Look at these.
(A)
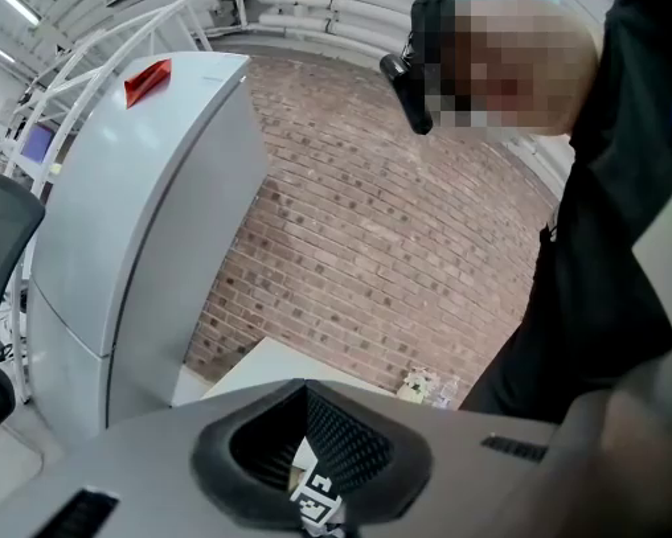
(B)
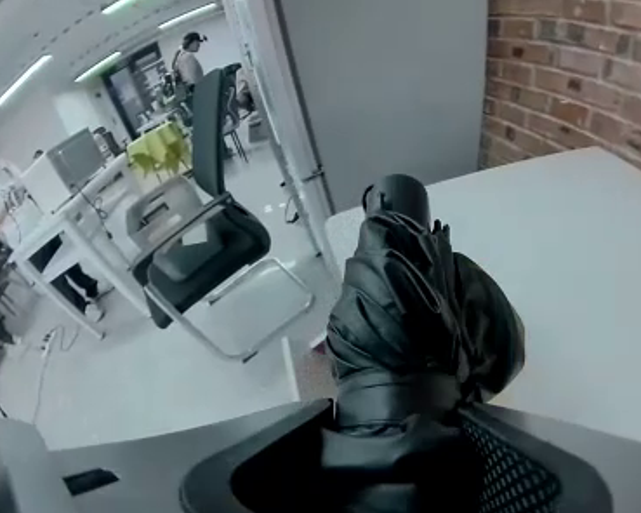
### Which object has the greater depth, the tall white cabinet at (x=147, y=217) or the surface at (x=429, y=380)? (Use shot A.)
the surface at (x=429, y=380)

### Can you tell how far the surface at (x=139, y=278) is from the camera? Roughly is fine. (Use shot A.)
36cm

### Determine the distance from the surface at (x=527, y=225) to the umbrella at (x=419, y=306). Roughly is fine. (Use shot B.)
28cm

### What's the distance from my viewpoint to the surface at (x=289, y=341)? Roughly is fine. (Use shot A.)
90cm

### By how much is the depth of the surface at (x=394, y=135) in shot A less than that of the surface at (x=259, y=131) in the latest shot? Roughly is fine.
268cm

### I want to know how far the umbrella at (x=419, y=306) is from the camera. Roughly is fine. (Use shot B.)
9cm

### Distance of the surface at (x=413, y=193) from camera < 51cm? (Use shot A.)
no

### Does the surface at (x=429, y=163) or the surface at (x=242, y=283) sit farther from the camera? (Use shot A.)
the surface at (x=429, y=163)

